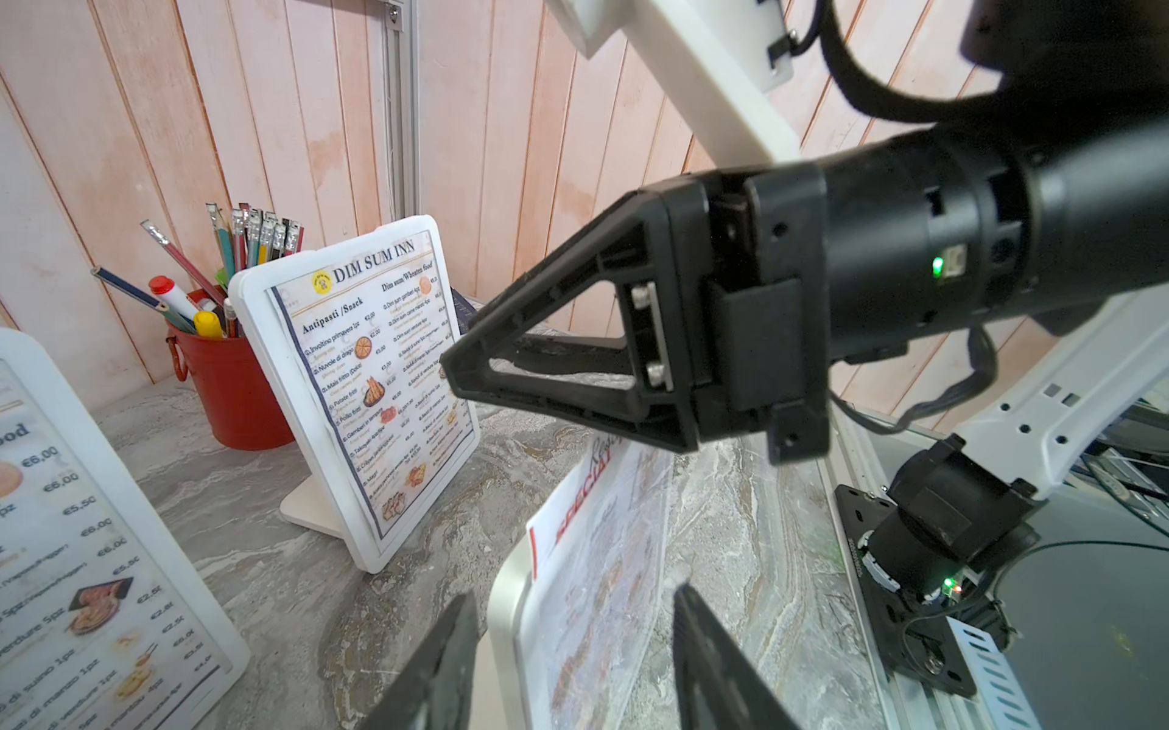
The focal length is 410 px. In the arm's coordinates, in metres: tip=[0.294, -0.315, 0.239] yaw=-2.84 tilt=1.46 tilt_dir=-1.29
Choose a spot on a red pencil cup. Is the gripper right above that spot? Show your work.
Red pencil cup: at (240, 391)
Where the gripper would land: (545, 716)
Error right in the image: about -0.262 m
Error up in the image: about 0.228 m
Image right, in the arm's axes = (cos(yaw), sin(yaw)) = (cos(-2.84), sin(-2.84)) = (-0.955, -0.297)
Image up, in the arm's axes = (-sin(yaw), cos(yaw)) = (0.297, -0.955)
Move = error right * image right + error up * image up = -0.262 * (-0.955, -0.297) + 0.228 * (0.297, -0.955) = (0.318, -0.140) m
New position = tip + move = (0.294, -0.315) + (0.318, -0.140) = (0.612, -0.455) m
Length of the move = sqrt(0.318^2 + (-0.140)^2) = 0.347 m
Lined up (within 0.02 m)? 0.347 >= 0.02, so no
